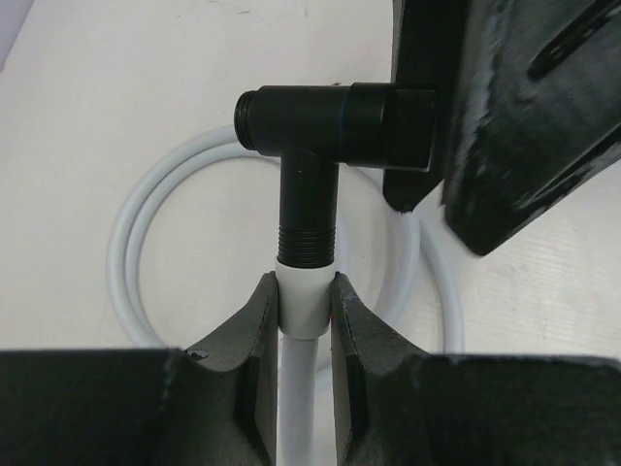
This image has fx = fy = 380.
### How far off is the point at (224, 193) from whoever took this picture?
359 mm.

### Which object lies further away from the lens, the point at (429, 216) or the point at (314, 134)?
The point at (429, 216).

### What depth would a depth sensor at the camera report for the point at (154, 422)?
41 mm.

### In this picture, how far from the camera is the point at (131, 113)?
403 mm.

